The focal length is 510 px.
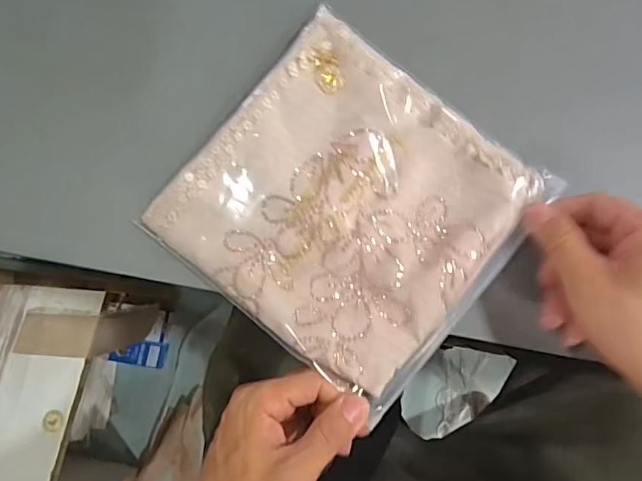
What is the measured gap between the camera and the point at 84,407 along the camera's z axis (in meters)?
0.968

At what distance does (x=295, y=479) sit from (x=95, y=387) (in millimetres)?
809

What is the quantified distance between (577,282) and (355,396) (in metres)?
0.148

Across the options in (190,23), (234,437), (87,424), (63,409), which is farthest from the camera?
(87,424)

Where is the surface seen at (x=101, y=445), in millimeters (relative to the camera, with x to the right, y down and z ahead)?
(-398, 373, 982)

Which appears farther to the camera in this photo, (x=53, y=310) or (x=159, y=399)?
(x=159, y=399)

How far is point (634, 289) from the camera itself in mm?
260

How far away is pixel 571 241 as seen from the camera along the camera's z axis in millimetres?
286

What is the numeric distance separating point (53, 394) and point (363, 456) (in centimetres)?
48.9

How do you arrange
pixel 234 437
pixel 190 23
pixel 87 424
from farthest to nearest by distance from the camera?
pixel 87 424 → pixel 190 23 → pixel 234 437

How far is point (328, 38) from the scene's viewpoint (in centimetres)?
34.1

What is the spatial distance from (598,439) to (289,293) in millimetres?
292

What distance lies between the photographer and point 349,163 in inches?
12.79

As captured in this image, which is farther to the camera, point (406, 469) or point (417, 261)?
point (406, 469)

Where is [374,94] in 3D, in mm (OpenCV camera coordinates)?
(36, -96, 333)

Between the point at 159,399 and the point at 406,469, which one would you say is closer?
the point at 406,469

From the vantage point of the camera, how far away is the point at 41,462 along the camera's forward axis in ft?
2.244

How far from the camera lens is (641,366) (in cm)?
26.1

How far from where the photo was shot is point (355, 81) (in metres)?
0.332

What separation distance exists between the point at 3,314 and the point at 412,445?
1.810ft

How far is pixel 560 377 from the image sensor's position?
1.461ft

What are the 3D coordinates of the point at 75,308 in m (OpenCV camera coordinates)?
(-0.332, 0.091, 0.724)
